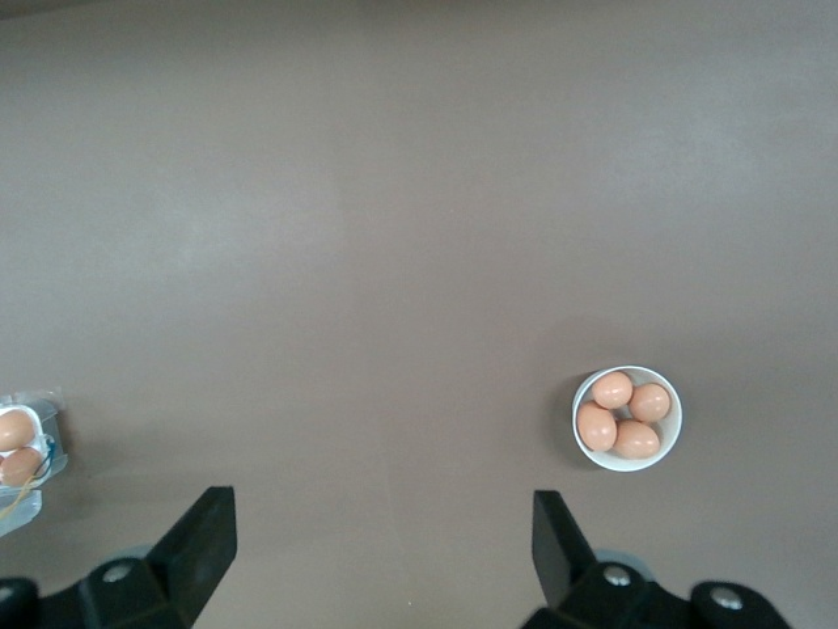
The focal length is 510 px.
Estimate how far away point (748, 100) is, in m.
0.550
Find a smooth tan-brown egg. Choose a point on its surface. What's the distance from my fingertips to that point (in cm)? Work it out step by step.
Where the fingertips would meet: pixel (388, 501), depth ~ 16.4 cm
Smooth tan-brown egg: pixel (638, 442), depth ~ 54.5 cm
Ahead = object depth - fingertip depth = 54.5 - 16.4 = 38.1 cm
Right of the fingertips ~ 24.4 cm
Down from the fingertips ~ 7.6 cm
Straight-line distance = sqrt(ahead**2 + right**2 + down**2) = sqrt(38.1**2 + 24.4**2 + 7.6**2) = 45.9 cm
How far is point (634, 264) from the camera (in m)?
0.574
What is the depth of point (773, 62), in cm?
54.5
